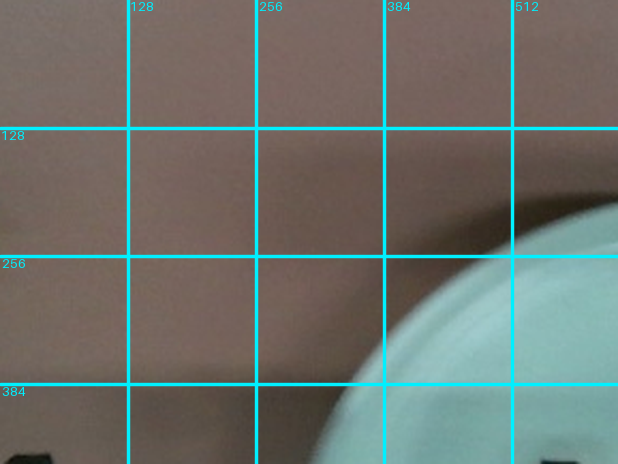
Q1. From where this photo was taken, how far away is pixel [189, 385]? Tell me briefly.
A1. Looks like 23.6 cm.

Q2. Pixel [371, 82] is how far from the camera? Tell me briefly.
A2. About 21.3 cm.

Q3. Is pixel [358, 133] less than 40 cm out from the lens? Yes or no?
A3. Yes.

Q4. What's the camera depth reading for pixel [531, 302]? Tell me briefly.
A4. Its depth is about 22.0 cm.

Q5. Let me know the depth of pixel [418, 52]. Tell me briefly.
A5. I'd say 21.1 cm.

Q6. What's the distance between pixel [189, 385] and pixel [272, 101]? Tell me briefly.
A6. They're about 8.3 cm apart.

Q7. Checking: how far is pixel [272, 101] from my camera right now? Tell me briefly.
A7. It's 21.5 cm away.

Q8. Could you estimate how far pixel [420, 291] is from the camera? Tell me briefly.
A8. Maybe 22.8 cm.

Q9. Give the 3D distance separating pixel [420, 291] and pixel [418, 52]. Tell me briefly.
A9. ~6.5 cm

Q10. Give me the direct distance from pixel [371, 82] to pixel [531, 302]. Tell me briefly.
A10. Looks like 7.3 cm.

